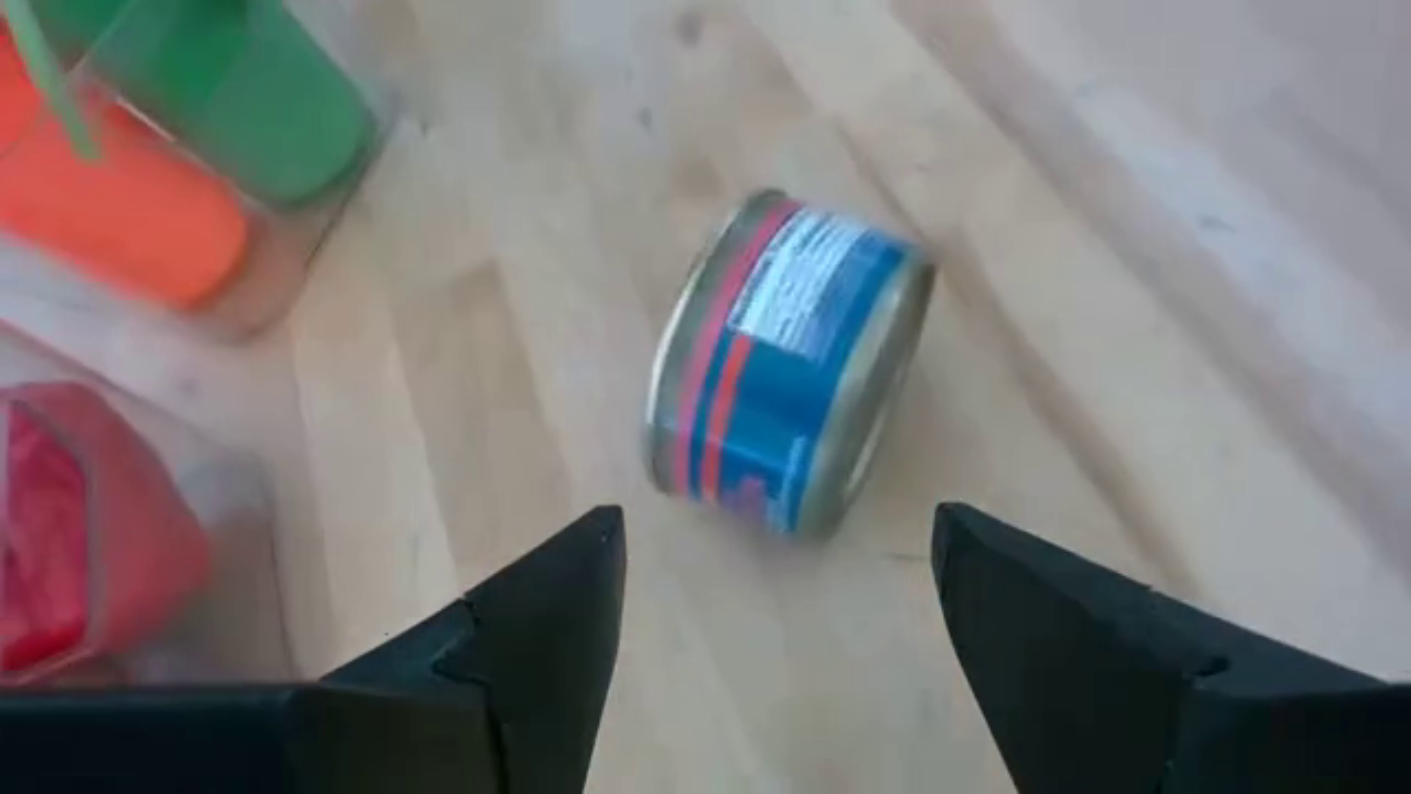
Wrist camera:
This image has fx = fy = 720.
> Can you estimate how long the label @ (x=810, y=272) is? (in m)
About 0.075 metres.
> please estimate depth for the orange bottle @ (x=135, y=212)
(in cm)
It's roughly 27.4 centimetres from the lens.
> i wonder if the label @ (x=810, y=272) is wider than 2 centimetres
Yes.
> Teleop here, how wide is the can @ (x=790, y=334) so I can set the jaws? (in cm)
About 5.5 centimetres across.
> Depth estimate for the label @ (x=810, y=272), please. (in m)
That's 0.162 metres.
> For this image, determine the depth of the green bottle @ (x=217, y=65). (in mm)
Its depth is about 257 millimetres.
